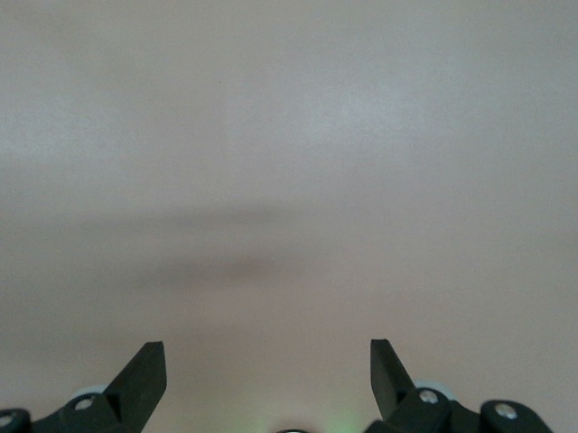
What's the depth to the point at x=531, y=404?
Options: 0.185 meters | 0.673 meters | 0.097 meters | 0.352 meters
0.673 meters
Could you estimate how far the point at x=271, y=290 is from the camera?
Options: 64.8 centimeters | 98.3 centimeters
64.8 centimeters
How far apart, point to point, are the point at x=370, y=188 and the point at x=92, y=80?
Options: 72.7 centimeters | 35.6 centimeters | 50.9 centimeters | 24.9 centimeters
50.9 centimeters
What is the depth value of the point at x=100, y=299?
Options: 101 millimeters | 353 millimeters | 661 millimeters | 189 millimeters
661 millimeters
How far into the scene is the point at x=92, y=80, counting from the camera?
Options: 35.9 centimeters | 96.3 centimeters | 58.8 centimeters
58.8 centimeters
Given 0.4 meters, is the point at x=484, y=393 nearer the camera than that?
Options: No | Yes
No
